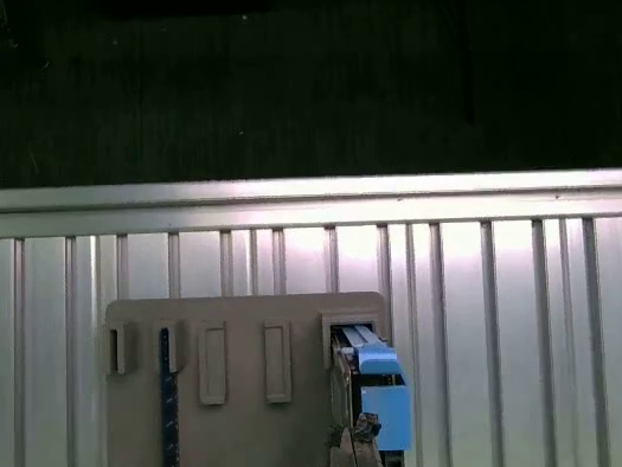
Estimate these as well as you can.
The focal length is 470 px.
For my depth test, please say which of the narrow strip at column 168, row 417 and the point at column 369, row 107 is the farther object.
The point at column 369, row 107

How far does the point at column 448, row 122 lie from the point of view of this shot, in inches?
45.7in

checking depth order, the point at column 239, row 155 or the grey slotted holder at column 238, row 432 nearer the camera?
The grey slotted holder at column 238, row 432

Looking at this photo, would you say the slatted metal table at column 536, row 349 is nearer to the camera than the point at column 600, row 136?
Yes

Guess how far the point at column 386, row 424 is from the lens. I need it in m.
0.190m

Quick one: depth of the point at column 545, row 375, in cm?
34.4cm

